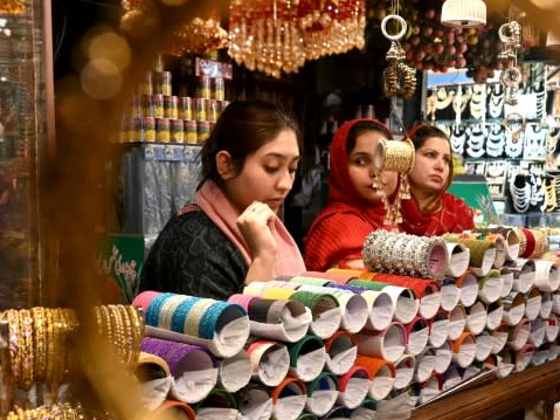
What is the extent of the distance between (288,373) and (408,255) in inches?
13.0

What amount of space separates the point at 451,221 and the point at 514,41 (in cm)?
122

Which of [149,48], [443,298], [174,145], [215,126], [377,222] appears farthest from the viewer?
[174,145]

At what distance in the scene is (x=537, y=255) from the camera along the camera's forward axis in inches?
54.7

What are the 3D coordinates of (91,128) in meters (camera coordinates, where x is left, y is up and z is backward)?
(0.06, 0.03, -0.25)

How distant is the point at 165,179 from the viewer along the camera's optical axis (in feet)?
7.75

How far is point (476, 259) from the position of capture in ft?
3.81

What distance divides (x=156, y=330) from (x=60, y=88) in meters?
0.52

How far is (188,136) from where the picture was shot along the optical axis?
2.42 m

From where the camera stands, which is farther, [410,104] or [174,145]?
[410,104]

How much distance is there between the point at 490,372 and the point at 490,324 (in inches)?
3.3

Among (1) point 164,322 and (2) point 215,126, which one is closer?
(1) point 164,322

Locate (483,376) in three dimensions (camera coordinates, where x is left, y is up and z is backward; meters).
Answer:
(-0.33, -0.27, -1.18)

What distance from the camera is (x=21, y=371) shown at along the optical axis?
17.7 inches

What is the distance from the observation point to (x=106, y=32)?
0.25 meters

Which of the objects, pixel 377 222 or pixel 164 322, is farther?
pixel 377 222

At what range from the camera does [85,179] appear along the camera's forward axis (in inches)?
9.8

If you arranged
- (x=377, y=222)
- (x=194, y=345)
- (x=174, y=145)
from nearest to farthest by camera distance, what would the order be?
(x=194, y=345)
(x=377, y=222)
(x=174, y=145)

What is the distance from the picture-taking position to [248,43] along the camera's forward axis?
1.74 meters

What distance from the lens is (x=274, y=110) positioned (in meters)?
1.21

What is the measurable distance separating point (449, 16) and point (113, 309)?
2.94 feet

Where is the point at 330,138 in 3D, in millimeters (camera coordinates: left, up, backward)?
(-206, 291, -3033)

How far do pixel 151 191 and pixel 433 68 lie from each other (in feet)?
3.47
